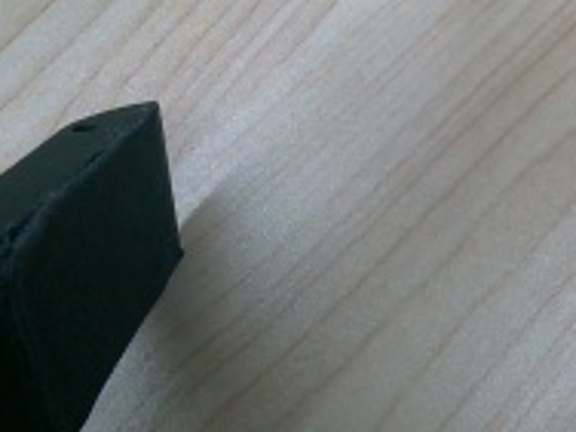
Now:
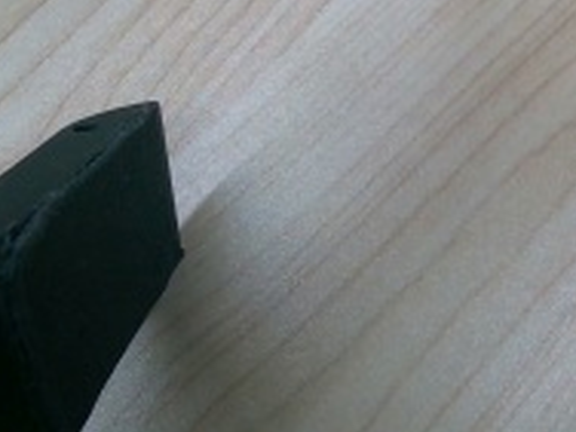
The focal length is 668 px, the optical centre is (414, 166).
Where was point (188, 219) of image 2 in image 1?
[191, 224]
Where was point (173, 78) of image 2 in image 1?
[176, 84]
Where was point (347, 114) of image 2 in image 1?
[352, 121]
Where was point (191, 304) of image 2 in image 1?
[195, 312]
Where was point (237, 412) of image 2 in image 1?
[241, 421]
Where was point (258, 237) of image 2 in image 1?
[262, 244]
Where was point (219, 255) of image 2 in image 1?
[222, 263]
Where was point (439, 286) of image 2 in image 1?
[444, 294]
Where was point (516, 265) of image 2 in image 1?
[521, 273]
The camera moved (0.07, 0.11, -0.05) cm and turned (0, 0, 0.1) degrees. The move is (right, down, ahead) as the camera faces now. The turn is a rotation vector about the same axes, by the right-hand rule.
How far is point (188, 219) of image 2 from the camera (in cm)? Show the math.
Same point in image 1: (191, 224)
Lens distortion: small
Without the rotation = (191, 224) rotated by (0, 0, -0.1) degrees = (191, 224)
Disparity in y = 224 - 219 = 5 px, too small to triangulate
Estimated depth: about 10.1 cm
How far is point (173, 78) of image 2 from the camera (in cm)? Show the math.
Same point in image 1: (176, 84)
Lens distortion: small
Without the rotation = (176, 84) rotated by (0, 0, -0.1) degrees = (176, 84)
Disparity in y = 84 - 78 = 6 px, too small to triangulate
Estimated depth: about 11.0 cm
